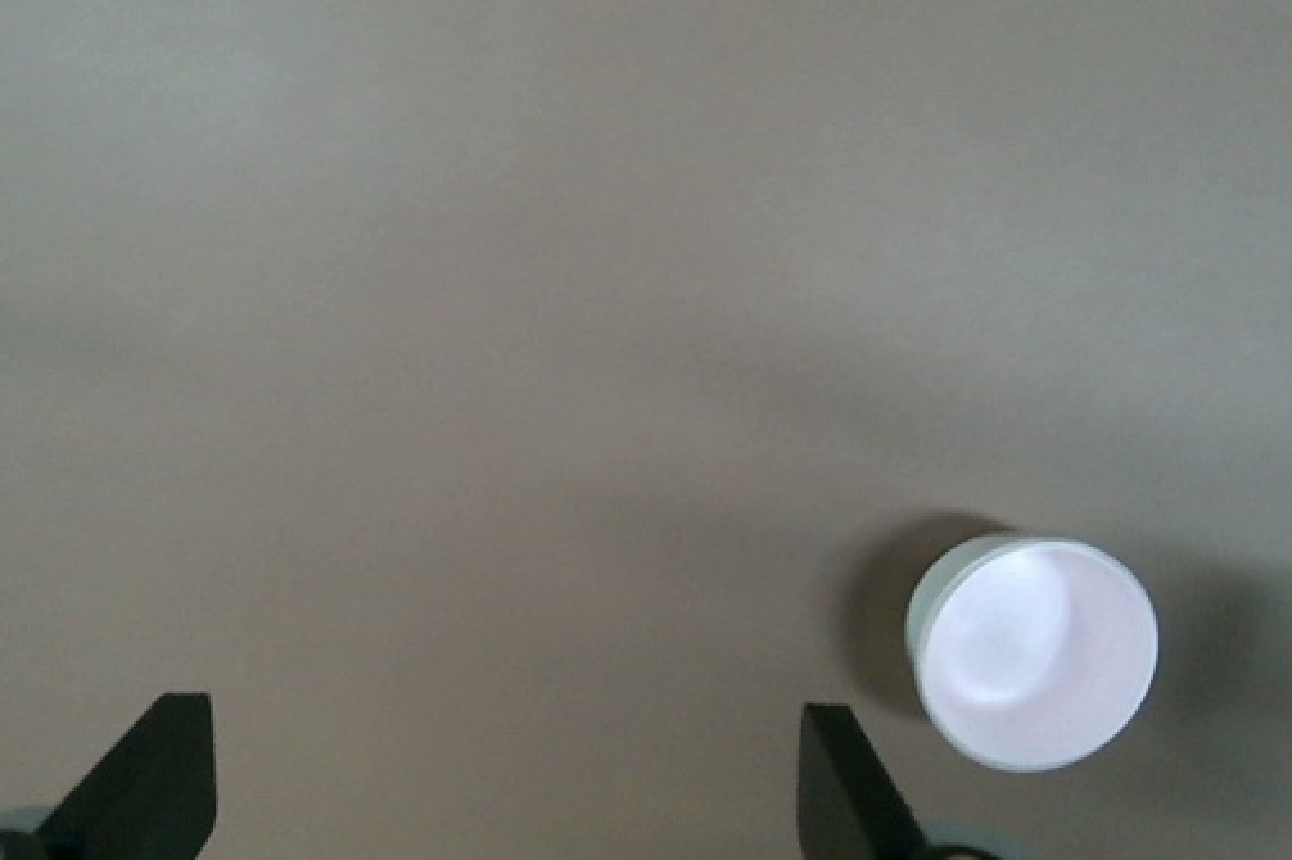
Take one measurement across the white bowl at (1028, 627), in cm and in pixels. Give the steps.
Real span ≈ 12.5 cm
Edges: (910, 652), (1157, 652)
Apparent span = 1157 - 910 = 247 px
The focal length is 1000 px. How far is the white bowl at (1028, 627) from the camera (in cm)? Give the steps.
Depth = focal length * real span / apparent span = 1000 * 12.5 / 247 = 50.6 cm
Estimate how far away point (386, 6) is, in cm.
47.4
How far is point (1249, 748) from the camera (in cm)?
55.0
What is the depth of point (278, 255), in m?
0.489
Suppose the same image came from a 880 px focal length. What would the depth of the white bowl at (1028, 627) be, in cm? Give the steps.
Depth = focal length * real span / apparent span = 880 * 12.5 / 247 = 44.5 cm
